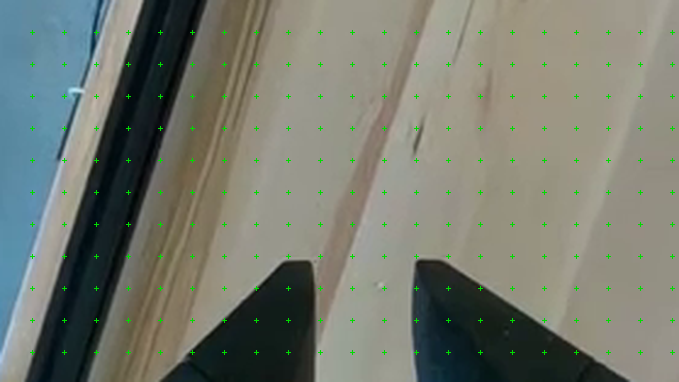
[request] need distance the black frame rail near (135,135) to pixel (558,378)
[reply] 29.9cm
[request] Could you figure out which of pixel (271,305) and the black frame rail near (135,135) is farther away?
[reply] the black frame rail near (135,135)
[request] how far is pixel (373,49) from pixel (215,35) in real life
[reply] 7.3cm
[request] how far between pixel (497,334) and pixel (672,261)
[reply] 25.6cm
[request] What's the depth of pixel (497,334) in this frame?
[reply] 8.3cm
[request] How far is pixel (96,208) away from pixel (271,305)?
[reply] 27.7cm
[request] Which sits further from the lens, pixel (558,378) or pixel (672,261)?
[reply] pixel (672,261)
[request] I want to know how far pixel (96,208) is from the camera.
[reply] 34.7cm
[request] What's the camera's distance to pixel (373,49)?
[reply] 33.7cm
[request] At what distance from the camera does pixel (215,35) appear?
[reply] 35.2cm
